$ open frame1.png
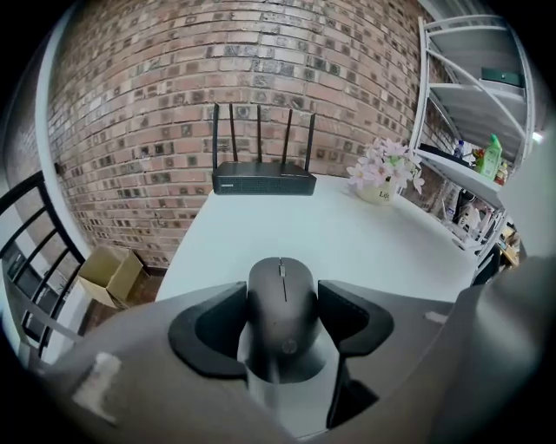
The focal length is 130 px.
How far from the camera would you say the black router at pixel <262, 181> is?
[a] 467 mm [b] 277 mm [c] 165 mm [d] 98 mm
b
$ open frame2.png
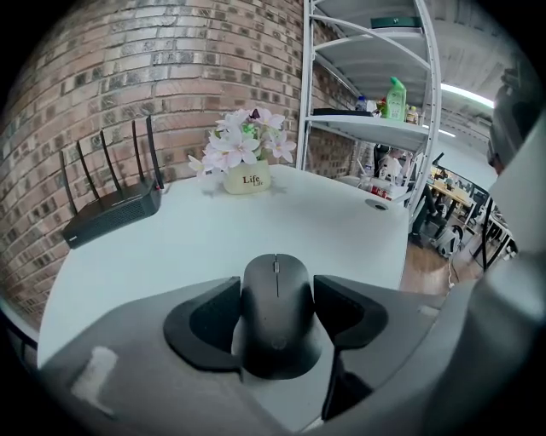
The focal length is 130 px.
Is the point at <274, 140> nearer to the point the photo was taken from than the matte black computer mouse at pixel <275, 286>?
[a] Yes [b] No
b
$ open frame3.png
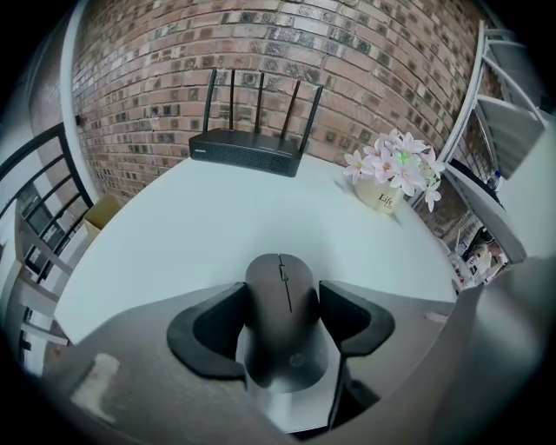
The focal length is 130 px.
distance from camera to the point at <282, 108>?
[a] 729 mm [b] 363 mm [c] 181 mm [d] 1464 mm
b
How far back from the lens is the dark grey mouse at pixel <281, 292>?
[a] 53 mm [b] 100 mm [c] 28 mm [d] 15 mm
b
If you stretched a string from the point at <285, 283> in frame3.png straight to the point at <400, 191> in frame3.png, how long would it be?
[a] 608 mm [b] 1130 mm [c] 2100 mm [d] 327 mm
d
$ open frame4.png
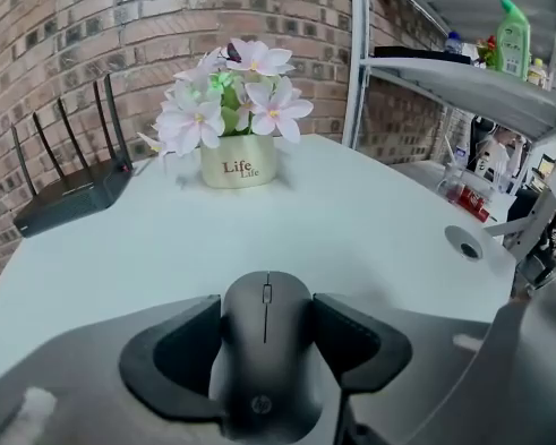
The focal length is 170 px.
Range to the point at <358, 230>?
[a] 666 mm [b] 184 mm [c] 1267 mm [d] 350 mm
b
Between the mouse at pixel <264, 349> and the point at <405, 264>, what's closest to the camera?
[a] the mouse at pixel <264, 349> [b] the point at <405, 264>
a
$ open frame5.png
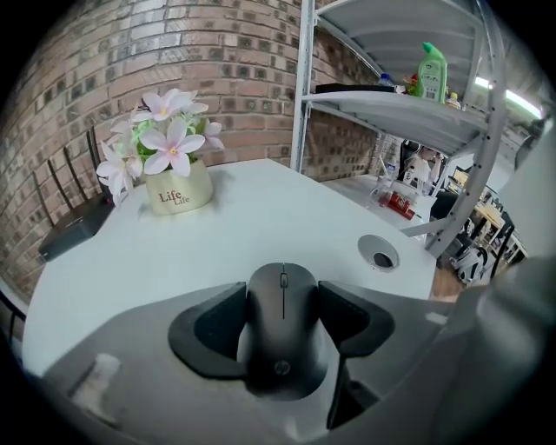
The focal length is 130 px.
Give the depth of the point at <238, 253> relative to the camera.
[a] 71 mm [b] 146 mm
b
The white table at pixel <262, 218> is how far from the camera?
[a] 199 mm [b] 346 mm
a
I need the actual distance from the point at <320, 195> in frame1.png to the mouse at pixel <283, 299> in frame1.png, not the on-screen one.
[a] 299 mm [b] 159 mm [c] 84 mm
a
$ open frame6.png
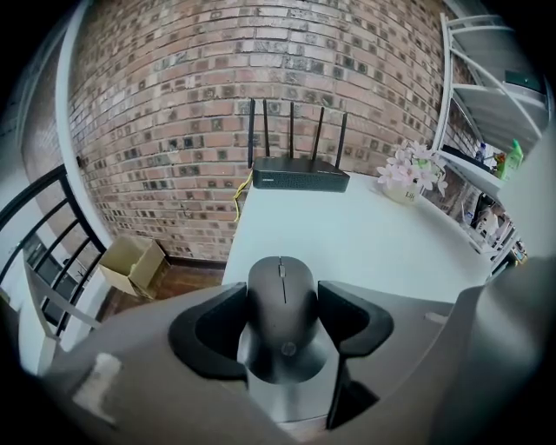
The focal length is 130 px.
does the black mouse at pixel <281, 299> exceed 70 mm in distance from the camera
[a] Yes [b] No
a
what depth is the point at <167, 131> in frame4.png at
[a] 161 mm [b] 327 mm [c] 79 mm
a
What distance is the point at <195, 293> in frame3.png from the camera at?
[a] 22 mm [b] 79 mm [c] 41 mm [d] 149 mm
b
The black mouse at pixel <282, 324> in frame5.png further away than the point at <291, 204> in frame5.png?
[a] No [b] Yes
a
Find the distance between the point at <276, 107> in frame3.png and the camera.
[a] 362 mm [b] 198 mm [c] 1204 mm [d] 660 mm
a
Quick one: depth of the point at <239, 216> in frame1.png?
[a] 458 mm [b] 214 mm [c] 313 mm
b
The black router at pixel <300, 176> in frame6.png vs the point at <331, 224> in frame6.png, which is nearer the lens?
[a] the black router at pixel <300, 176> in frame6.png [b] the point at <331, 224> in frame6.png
b
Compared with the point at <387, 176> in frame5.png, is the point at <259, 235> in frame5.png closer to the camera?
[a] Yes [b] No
a
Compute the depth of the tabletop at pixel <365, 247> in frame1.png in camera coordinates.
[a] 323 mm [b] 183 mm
b
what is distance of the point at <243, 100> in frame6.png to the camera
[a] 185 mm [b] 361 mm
b
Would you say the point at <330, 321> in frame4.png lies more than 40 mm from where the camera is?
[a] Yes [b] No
a
